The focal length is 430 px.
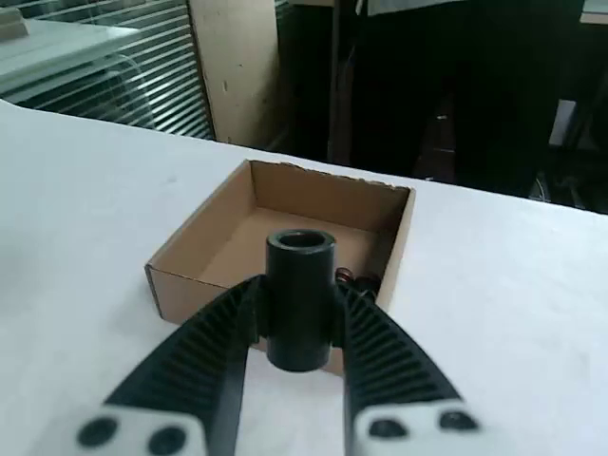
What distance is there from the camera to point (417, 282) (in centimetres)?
32.7

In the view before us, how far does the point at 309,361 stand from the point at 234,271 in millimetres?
230

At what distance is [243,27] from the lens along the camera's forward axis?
4.496 ft

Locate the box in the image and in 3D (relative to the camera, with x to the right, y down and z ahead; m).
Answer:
(190, 256), at (-0.092, 0.021, 0.326)

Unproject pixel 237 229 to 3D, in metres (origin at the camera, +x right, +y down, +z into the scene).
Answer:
(-0.069, 0.001, 0.397)

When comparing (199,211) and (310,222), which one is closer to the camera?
(199,211)

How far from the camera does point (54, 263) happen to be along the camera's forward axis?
34.5cm

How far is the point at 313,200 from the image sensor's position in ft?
1.344

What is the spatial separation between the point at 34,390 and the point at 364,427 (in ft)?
0.849

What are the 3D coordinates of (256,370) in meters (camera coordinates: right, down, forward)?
(-0.035, 0.089, 0.266)

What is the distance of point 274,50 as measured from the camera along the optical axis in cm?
155.5

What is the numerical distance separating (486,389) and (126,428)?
0.236m

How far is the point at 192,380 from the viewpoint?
0.292 feet

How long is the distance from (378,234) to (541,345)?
0.545ft

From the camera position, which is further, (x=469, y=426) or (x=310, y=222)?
(x=310, y=222)

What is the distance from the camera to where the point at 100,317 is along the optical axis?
0.988 ft

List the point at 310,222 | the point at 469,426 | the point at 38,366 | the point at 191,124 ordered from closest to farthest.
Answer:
the point at 469,426 → the point at 38,366 → the point at 310,222 → the point at 191,124

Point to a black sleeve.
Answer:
(300, 294)

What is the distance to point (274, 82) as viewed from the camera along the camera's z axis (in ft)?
5.293
